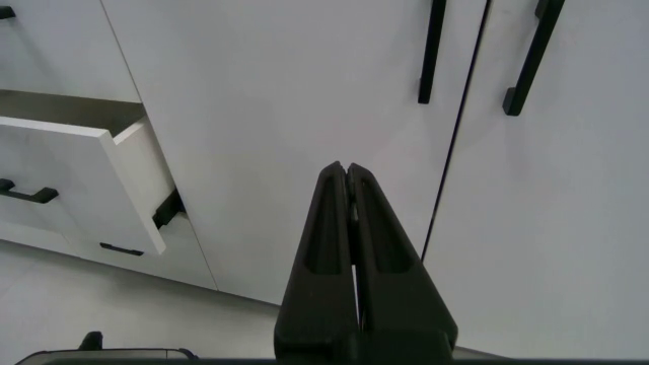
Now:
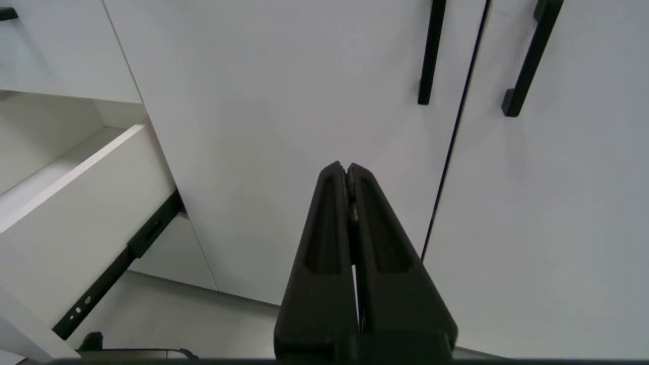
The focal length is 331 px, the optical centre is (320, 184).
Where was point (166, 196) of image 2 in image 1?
[165, 195]
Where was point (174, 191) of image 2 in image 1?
[174, 190]
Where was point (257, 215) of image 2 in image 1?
[256, 215]
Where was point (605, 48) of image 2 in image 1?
[608, 46]
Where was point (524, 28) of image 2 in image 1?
[526, 27]
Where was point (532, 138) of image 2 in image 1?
[534, 138]
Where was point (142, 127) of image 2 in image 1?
[141, 126]
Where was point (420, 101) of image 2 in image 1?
[420, 101]
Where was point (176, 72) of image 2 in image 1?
[175, 71]
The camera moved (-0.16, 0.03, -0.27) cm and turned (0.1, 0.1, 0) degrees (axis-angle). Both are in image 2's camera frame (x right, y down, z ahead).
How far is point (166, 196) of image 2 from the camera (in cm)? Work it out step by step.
Match in image 1: (165, 195)
Lens distortion: small
Corrected for the turn = (165, 195) rotated by (-0.1, -0.1, 0) degrees = (164, 196)
Parallax in x = 164 - 166 = -2 px, too small to triangulate
Depth by eye: about 53.7 cm
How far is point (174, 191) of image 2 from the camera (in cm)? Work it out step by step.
Match in image 1: (174, 190)
Lens distortion: small
Corrected for the turn = (174, 190) rotated by (-0.1, -0.1, 0) degrees = (173, 191)
Parallax in x = 173 - 174 = -1 px, too small to triangulate
Depth by eye: about 55.3 cm
